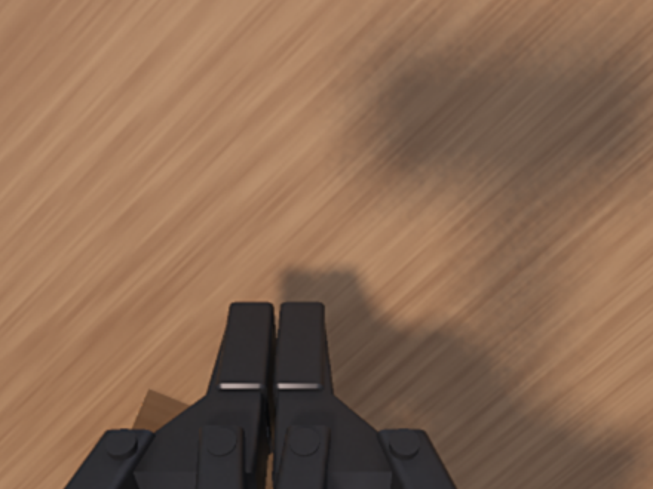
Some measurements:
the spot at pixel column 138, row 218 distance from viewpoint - 0.147 m
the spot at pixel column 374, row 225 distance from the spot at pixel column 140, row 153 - 0.056 m
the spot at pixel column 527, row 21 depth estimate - 0.137 m
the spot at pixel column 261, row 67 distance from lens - 0.138 m
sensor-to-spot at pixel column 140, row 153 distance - 0.143 m
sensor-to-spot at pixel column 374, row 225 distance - 0.150 m
